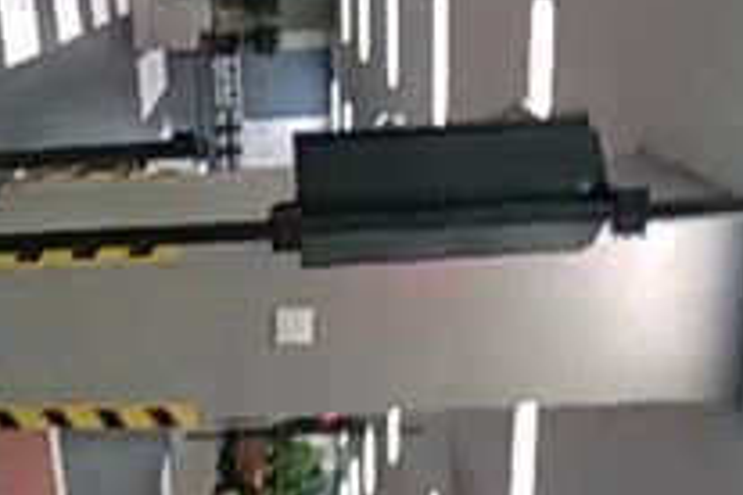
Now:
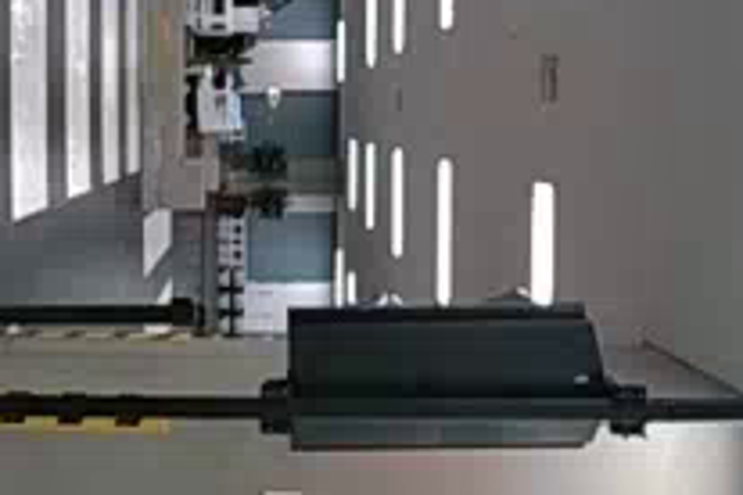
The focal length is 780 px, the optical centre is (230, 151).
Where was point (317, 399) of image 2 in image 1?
[326, 218]
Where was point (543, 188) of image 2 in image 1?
[543, 2]
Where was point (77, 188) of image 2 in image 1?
[67, 33]
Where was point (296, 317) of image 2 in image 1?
[301, 142]
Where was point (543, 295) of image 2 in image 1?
[542, 110]
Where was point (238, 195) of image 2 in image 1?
[231, 33]
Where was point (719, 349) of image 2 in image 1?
[716, 152]
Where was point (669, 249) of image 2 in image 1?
[670, 56]
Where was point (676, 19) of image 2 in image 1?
out of view
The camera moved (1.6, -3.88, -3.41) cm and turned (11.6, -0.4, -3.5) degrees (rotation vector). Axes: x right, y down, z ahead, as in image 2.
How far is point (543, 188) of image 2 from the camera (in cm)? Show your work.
In image 1: (543, 2)
Lens distortion: small
With the camera's turn undone = (543, 2) rotated by (-11.6, 0.4, 3.5) degrees = (548, 181)
Parallax in y = 181 − 188 = -7 px, too small to triangulate
Depth by eye ≈ 441.3 cm
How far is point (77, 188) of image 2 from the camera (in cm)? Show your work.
In image 1: (67, 33)
Lens distortion: small
With the camera's turn undone = (67, 33) rotated by (-11.6, 0.4, 3.5) degrees = (77, 182)
Parallax in y = 182 − 188 = -6 px, too small to triangulate
Depth by eye ≈ 457.4 cm
